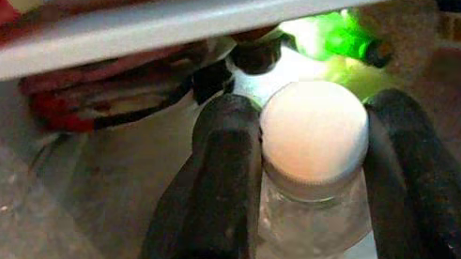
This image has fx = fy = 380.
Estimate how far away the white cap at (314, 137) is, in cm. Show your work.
True size ≈ 2.9 cm
Endpoints: (314, 82), (314, 200)
Size in pixels = 200 - 82 = 118 px
Distance = focal length × true size / size in pixels = 380 × 2.9 / 118 = 9.3 cm
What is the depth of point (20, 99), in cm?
35.8
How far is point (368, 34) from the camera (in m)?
0.41
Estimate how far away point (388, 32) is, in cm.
40.0
